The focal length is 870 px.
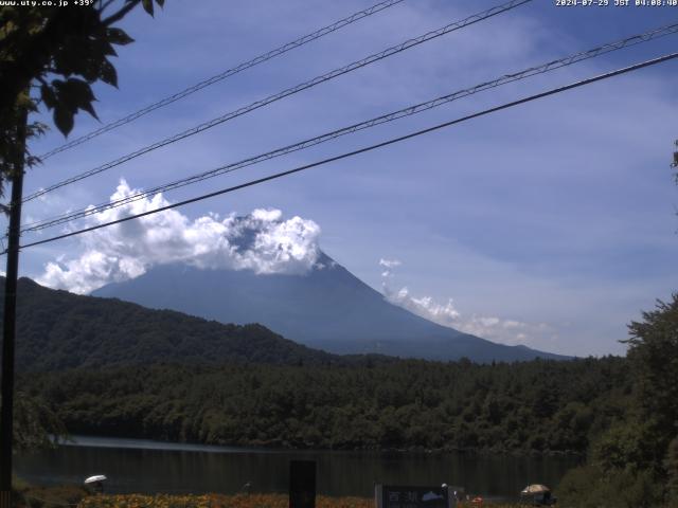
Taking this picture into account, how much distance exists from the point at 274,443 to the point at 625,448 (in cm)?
5678

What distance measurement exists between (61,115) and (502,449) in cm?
7409

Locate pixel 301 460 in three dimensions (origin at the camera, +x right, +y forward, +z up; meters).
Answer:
(-0.41, 9.53, -2.28)

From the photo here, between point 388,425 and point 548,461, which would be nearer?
point 548,461

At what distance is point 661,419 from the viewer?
24109 millimetres

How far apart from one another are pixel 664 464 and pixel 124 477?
2412 centimetres

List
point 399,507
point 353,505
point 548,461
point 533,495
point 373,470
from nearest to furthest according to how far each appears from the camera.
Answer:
point 399,507, point 353,505, point 533,495, point 373,470, point 548,461

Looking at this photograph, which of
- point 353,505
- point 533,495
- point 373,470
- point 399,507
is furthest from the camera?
point 373,470

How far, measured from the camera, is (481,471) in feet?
174

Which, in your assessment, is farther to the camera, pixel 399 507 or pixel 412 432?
pixel 412 432

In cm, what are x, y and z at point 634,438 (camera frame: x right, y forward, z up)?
(808, 2377, -506)

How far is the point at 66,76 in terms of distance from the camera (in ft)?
12.1

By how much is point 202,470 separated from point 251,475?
14.4 ft

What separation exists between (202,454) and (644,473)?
42.6m

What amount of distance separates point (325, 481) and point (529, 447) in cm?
3934

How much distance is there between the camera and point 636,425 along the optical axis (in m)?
24.2

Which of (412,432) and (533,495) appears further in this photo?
(412,432)

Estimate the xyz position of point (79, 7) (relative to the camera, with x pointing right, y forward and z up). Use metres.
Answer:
(-1.04, 3.50, 0.99)

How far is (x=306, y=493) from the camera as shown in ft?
30.6

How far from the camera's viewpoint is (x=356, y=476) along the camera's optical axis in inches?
1660

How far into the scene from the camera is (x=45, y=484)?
106 ft

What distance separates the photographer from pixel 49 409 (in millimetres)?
21750

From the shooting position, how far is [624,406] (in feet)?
96.4
